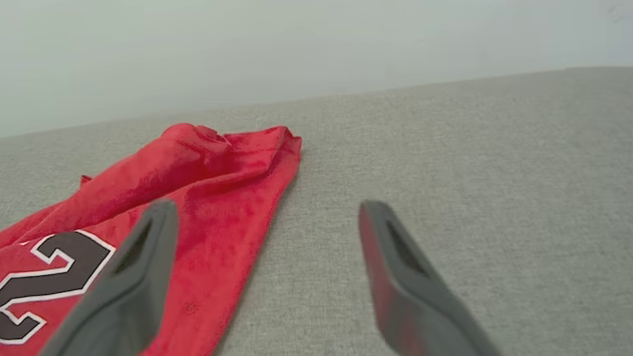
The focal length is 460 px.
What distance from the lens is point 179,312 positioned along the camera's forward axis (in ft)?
0.815

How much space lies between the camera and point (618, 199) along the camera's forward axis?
30.8cm

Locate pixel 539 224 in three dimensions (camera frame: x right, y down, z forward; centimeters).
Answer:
(13.5, 2.9, 29.6)

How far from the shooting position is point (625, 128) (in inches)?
14.62

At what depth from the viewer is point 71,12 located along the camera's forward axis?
0.593 metres

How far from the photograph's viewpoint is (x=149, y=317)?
0.263 ft

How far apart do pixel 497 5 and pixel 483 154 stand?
0.336 meters

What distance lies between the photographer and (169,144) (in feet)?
1.021

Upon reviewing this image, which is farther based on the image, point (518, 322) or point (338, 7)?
point (338, 7)

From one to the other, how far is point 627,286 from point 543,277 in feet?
0.134

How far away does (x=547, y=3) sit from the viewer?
23.84 inches

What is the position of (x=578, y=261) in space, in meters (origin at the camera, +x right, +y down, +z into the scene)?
(0.146, 0.047, 0.272)

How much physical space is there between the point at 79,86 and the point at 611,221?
67.0 centimetres

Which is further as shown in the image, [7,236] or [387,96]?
[387,96]

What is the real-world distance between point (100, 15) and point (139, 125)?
236 mm

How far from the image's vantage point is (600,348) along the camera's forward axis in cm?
23.1

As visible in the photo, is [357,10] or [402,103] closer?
[402,103]

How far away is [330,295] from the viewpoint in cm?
26.3

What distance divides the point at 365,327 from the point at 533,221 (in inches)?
5.15

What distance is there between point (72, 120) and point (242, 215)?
1.743 feet

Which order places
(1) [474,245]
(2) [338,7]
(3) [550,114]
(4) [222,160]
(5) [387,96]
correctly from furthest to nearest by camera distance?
(2) [338,7] > (5) [387,96] > (3) [550,114] > (4) [222,160] > (1) [474,245]

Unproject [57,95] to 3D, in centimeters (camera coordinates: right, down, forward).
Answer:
(-39.9, -12.9, 66.7)

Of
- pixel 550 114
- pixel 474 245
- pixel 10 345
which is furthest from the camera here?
pixel 550 114
